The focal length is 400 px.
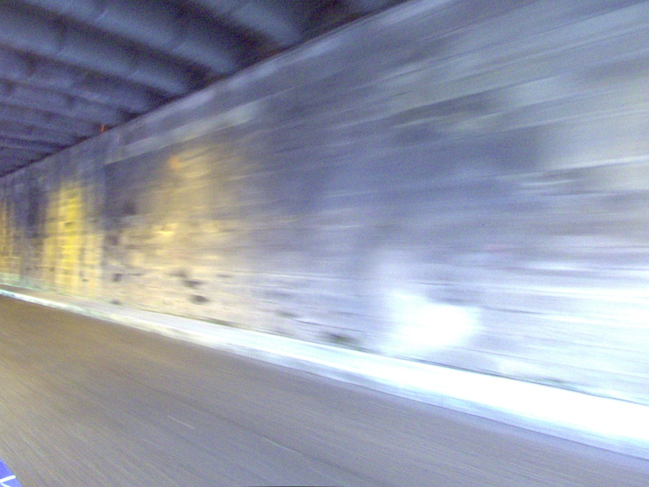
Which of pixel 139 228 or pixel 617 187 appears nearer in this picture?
pixel 617 187

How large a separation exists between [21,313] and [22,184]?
7.38m

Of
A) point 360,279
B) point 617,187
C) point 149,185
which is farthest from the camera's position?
point 149,185

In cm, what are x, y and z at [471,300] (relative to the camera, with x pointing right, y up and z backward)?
(147, -56, -422)

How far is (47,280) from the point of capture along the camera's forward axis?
1199 cm

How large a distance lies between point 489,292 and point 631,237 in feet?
3.94

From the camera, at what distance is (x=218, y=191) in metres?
6.94

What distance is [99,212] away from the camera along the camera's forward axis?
980 centimetres

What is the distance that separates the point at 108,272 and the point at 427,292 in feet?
26.2

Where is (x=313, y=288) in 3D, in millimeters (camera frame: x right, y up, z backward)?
(-160, -593, -5499)

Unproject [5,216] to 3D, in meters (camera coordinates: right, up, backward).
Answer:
(-12.82, 1.07, -15.35)

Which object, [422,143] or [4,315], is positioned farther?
[4,315]

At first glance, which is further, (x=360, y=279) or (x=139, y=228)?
(x=139, y=228)

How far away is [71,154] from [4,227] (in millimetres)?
7212

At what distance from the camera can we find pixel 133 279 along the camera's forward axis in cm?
872

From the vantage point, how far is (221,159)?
6.86m

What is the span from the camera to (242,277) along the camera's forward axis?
6443 mm

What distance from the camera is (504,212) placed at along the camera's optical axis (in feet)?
13.5

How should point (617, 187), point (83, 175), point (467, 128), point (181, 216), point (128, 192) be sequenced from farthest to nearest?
point (83, 175) > point (128, 192) > point (181, 216) > point (467, 128) > point (617, 187)

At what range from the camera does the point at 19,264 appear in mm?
13996

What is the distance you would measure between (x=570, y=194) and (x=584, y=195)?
97 mm

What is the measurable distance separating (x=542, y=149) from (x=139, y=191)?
7.66 m

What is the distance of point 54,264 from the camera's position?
11.7 meters
